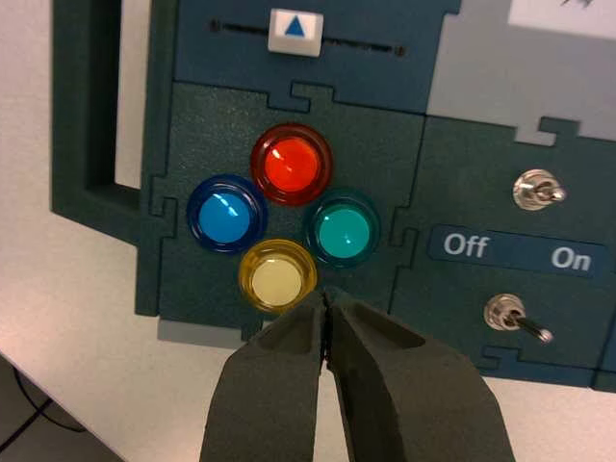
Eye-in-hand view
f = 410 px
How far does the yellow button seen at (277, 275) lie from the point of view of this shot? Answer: The z-distance from the camera to the yellow button seen at (277, 275) is 16.4 centimeters.
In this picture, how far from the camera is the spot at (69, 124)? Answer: From the viewpoint of this photo, the spot at (69, 124) is 15.7 centimeters away.
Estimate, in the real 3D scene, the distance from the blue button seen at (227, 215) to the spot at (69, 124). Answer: The 3D distance between the blue button seen at (227, 215) and the spot at (69, 124) comes to 7.2 centimeters.
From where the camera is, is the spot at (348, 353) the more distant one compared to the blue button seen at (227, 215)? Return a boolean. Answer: false
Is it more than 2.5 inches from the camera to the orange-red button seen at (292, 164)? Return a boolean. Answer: true
